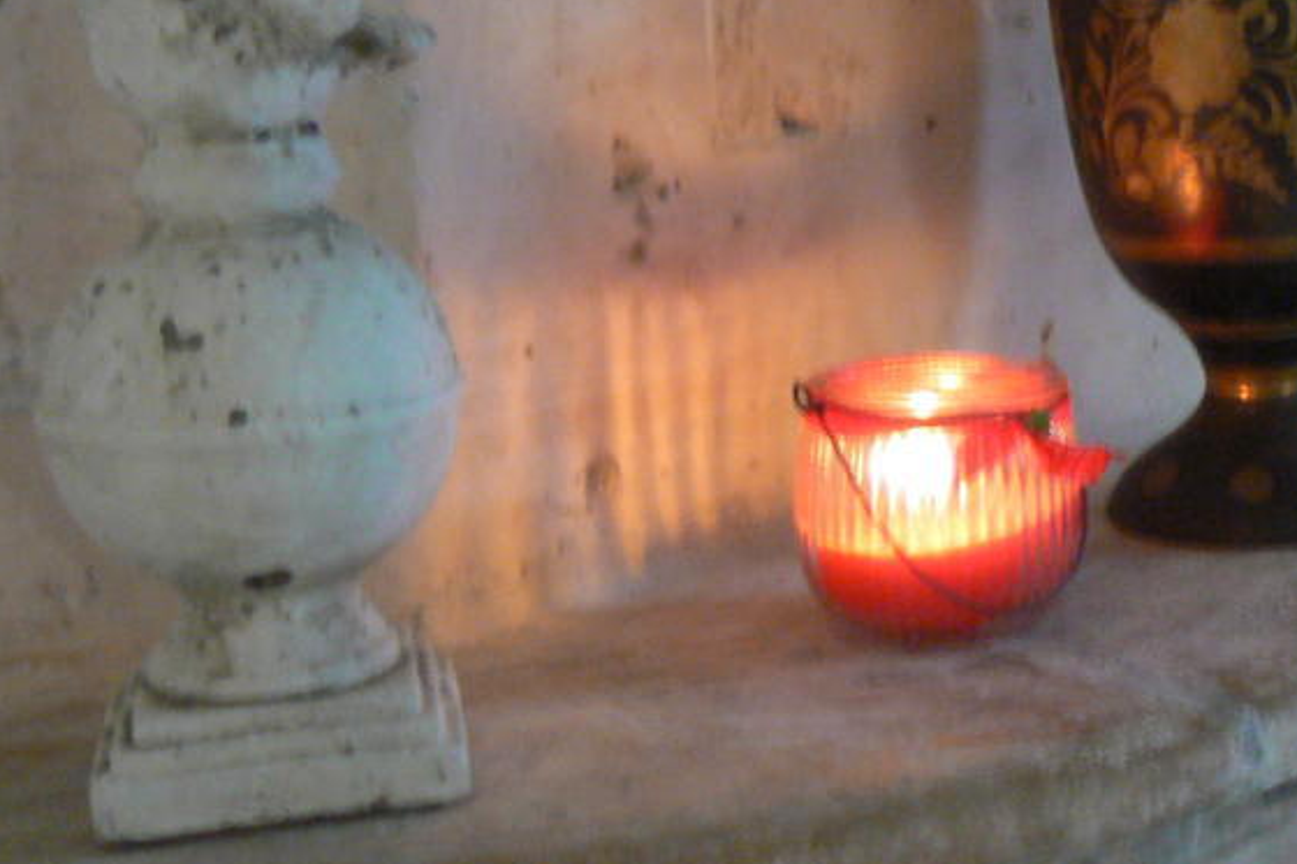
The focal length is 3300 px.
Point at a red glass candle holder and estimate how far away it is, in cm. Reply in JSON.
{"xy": [941, 489], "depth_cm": 94.6}
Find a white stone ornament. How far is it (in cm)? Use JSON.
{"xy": [251, 404], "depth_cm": 83.1}
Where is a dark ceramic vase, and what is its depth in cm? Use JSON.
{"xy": [1237, 10], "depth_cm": 99.5}
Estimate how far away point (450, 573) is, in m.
0.987
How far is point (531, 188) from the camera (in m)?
0.992
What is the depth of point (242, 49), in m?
0.838
